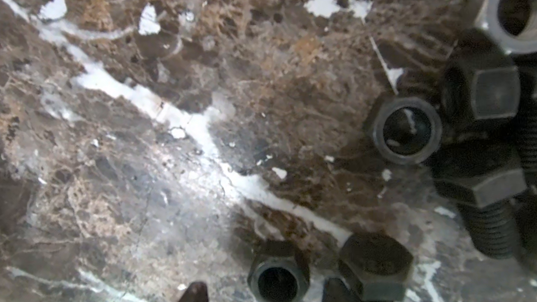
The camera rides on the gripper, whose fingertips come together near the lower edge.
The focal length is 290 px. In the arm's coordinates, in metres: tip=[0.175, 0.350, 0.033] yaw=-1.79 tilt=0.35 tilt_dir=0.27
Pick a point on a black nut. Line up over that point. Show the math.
Black nut: pixel (279, 271)
Spot straight below the gripper: (268, 275)
Error right in the image ≈ 0.004 m
Error up in the image ≈ -0.002 m
Image right, in the arm's axes = (cos(yaw), sin(yaw)) = (cos(-1.79), sin(-1.79)) = (-0.217, -0.976)
Image up, in the arm's axes = (-sin(yaw), cos(yaw)) = (0.976, -0.217)
Move = error right × image right + error up × image up = 0.004 × (-0.217, -0.976) + (-0.002) × (0.976, -0.217) = (-0.003, -0.003) m
Target = tip + move = (0.175, 0.350) + (-0.003, -0.003) = (0.172, 0.347) m
Length of the move = √((-0.003)² + (-0.003)²) = 0.004 m
Lined up before the move (within 0.02 m)? 0.004 < 0.02, so yes
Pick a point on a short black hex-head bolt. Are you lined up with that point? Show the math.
Short black hex-head bolt: pixel (477, 168)
Spot straight below the gripper: (268, 275)
Error right in the image ≈ 0.061 m
Error up in the image ≈ 0.041 m
Image right, in the arm's axes = (cos(yaw), sin(yaw)) = (cos(-1.79), sin(-1.79)) = (-0.217, -0.976)
Image up, in the arm's axes = (-sin(yaw), cos(yaw)) = (0.976, -0.217)
Move = error right × image right + error up × image up = 0.061 × (-0.217, -0.976) + 0.041 × (0.976, -0.217) = (0.027, -0.068) m
Target = tip + move = (0.175, 0.350) + (0.027, -0.068) = (0.202, 0.282) m
Length of the move = √(0.027² + (-0.068)²) = 0.073 m
Lined up (within 0.02 m)? 0.073 ≥ 0.02, so no
